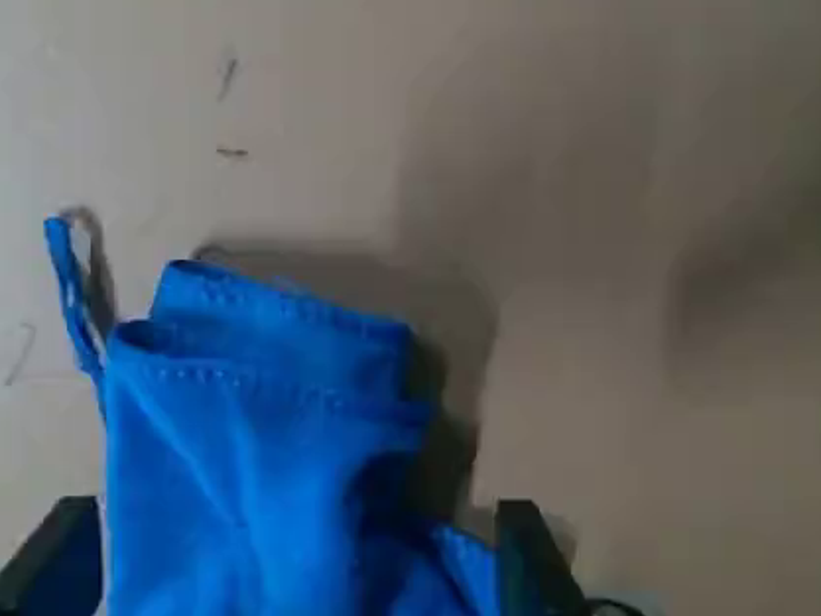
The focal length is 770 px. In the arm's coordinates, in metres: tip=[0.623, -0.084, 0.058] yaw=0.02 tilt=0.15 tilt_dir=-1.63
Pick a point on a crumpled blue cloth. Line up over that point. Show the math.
Crumpled blue cloth: at (284, 479)
Where the gripper would land: (309, 463)
Offset right in the image ≈ -0.006 m
Offset up in the image ≈ -0.005 m
Image right, in the arm's axes = (cos(yaw), sin(yaw)) = (cos(0.02), sin(0.02)) = (1.000, 0.020)
Image up, in the arm's axes = (-sin(yaw), cos(yaw)) = (-0.020, 1.000)
Move = offset right * image right + offset up * image up = -0.006 * (1.000, 0.020) + (-0.005) * (-0.020, 1.000) = (-0.006, -0.005) m
New position = tip + move = (0.623, -0.084) + (-0.006, -0.005) = (0.617, -0.089) m
Distance to move = sqrt((-0.006)^2 + (-0.005)^2) = 0.008 m
Lined up before the move (within 0.02 m)? 0.008 < 0.02, so yes
